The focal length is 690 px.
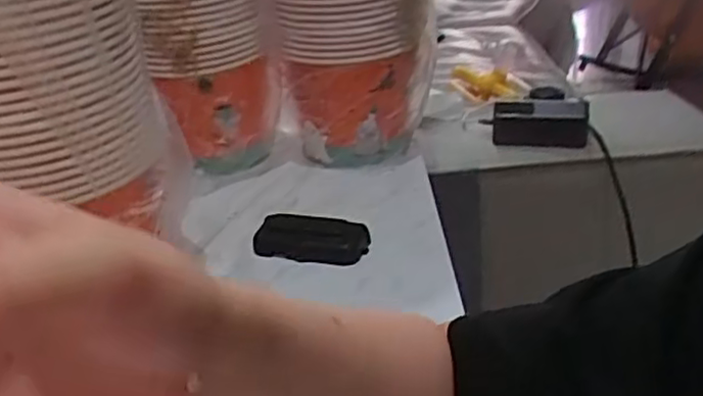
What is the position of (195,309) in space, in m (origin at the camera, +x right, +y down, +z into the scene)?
(-0.045, 0.032, 0.200)

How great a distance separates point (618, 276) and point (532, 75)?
143.4 cm

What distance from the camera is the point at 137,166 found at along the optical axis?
511 mm

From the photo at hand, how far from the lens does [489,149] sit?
3.201ft

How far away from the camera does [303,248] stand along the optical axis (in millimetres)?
638

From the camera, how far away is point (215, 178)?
0.780 m

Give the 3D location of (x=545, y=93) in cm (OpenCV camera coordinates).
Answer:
(28.1, -15.2, 100.4)

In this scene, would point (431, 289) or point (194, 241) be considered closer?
point (431, 289)

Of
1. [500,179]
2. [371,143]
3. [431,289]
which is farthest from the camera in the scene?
[500,179]

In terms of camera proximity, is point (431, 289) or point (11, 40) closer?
point (11, 40)

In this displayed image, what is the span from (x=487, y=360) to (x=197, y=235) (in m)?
0.386

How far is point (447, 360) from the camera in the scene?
0.377m

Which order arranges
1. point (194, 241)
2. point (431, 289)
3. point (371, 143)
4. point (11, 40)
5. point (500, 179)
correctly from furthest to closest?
point (500, 179), point (371, 143), point (194, 241), point (431, 289), point (11, 40)

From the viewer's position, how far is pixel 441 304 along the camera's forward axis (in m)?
0.589

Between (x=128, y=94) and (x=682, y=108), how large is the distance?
0.830 meters

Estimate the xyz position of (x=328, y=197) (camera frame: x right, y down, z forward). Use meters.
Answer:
(-0.025, -0.001, 0.752)

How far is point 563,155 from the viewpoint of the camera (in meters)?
0.956

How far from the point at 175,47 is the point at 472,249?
49.3cm

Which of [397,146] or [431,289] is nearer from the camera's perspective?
[431,289]

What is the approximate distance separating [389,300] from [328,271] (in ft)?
0.214

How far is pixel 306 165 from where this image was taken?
0.809 m

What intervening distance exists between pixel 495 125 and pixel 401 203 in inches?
11.89

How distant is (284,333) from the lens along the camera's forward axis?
0.858ft
